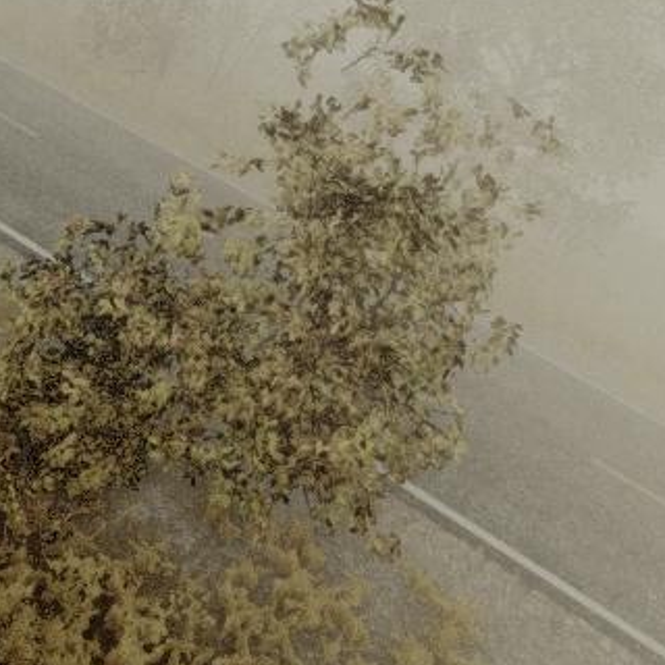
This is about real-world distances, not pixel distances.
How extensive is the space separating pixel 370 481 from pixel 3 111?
13.1 m

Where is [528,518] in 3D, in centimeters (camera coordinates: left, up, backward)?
(-290, -276, -1148)

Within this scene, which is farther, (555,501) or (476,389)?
(476,389)

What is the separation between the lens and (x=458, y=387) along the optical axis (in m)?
13.7

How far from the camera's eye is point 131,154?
1593cm

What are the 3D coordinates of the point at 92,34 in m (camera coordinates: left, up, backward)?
(8.13, 10.12, -20.44)

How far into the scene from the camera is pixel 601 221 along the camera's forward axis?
2293 centimetres

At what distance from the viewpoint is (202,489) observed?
8978 millimetres

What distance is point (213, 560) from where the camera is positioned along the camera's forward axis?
8.24 meters

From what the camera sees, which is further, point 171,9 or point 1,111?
point 171,9

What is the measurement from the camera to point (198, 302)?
6.39 m

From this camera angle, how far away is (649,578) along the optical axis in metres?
11.7

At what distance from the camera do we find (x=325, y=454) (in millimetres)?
6541

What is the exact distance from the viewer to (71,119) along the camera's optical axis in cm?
1609

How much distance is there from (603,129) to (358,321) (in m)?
15.1

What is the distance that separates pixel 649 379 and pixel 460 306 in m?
5.37

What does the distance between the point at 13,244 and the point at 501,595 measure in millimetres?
9375

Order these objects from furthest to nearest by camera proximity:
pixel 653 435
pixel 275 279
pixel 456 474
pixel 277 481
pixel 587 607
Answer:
1. pixel 653 435
2. pixel 456 474
3. pixel 587 607
4. pixel 277 481
5. pixel 275 279

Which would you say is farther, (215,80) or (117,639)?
(215,80)

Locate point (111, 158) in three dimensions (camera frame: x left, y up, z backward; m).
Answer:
(5.40, 4.23, -15.13)

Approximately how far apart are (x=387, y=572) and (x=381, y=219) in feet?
18.3

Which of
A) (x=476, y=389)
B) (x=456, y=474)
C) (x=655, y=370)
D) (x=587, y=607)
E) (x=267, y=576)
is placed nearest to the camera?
(x=267, y=576)
